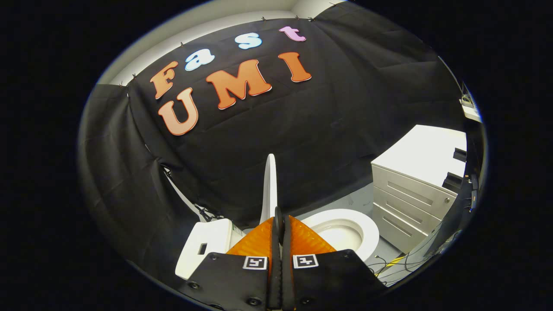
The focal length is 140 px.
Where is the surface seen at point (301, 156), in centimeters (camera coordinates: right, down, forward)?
(16.2, -4.7, 110.4)

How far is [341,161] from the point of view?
3.887 ft

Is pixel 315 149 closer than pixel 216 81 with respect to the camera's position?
No

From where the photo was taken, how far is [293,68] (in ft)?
2.794

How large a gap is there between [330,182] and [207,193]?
1170 mm

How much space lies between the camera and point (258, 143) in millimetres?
1012

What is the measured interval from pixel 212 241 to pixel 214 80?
1.098 metres

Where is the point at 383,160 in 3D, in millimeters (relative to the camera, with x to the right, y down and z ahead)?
(421, -4, 468)

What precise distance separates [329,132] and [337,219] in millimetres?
781

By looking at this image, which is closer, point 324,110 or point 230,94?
point 230,94

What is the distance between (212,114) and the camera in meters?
0.878

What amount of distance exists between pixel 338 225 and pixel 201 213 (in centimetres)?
125.4

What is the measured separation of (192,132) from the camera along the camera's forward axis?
90.2 cm

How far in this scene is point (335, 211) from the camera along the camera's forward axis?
1.860 ft

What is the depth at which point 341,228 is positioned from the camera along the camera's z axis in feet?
1.766

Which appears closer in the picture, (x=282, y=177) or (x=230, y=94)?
(x=230, y=94)

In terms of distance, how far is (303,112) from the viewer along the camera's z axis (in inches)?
38.51
